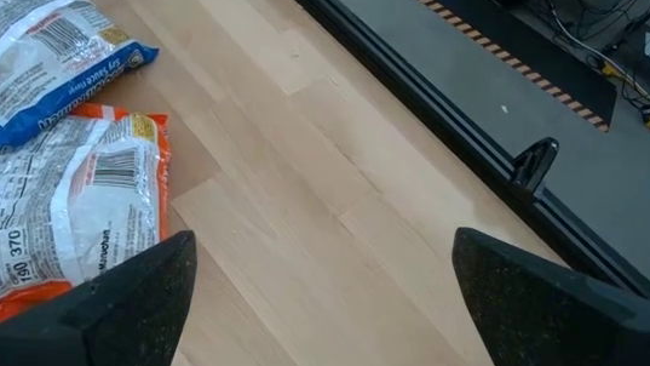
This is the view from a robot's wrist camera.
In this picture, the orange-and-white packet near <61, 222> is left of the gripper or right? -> Looks like left.
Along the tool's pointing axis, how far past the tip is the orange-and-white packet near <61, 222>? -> 7.5 cm or so.
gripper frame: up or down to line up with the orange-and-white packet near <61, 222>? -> Move the gripper down.
